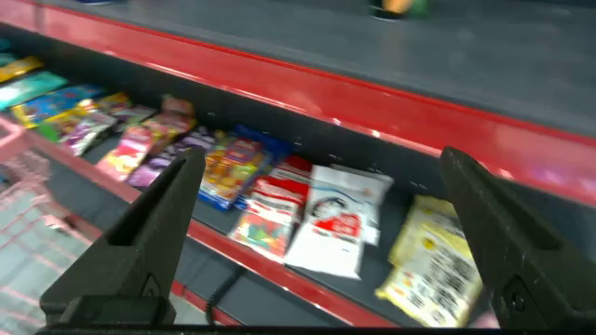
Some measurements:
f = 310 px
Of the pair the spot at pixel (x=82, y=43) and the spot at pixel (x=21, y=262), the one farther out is the spot at pixel (x=21, y=262).
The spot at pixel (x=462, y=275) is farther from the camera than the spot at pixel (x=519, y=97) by 32 centimeters.
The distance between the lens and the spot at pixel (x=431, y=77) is 25 centimeters.
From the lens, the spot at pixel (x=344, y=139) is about 71 centimeters away.
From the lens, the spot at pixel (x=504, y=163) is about 22 centimeters away.
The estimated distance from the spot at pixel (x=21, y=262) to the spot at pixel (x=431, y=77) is 150 centimeters.
